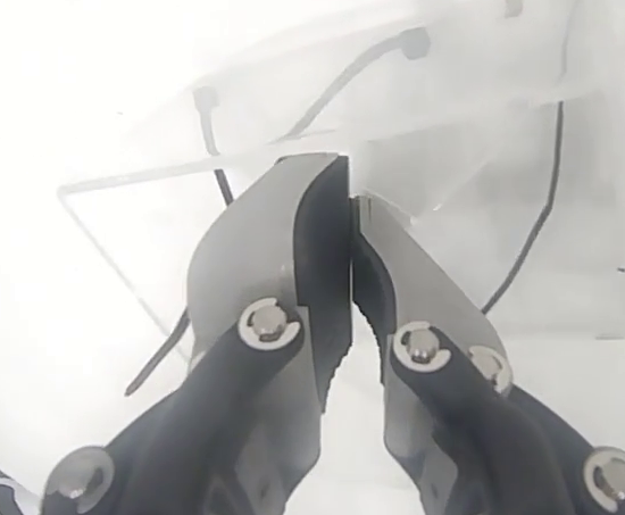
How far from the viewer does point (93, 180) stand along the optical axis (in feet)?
0.55

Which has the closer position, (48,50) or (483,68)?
(483,68)

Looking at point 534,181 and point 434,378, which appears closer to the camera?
point 434,378

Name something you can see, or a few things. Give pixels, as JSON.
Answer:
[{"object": "clear acrylic plate", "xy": [442, 65]}]

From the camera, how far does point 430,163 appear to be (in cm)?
11.9

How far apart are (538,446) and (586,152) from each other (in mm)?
61

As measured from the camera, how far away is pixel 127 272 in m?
0.19

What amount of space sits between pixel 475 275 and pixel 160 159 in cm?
9.0

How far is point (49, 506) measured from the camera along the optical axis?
2.95 inches

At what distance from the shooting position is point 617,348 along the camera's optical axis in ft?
0.44

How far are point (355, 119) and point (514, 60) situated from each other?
3.6cm

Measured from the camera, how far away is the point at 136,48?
0.417 ft

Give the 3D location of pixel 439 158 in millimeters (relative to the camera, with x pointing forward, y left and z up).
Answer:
(117, -28, 22)

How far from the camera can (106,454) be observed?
0.08 meters

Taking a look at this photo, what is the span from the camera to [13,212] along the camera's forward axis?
0.20m

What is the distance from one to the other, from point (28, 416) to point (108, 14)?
0.941 feet

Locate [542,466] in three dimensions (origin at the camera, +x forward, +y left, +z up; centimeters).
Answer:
(7.1, -3.0, -2.8)

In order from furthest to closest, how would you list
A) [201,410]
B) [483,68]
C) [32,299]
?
[32,299]
[483,68]
[201,410]
